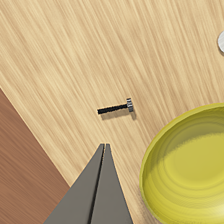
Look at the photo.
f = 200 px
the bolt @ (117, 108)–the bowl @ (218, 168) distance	14.3 cm.
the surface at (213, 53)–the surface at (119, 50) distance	9.2 cm.
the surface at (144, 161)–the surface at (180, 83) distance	8.8 cm.
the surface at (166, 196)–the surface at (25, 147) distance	17.4 cm.
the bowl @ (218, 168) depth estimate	23.3 cm.
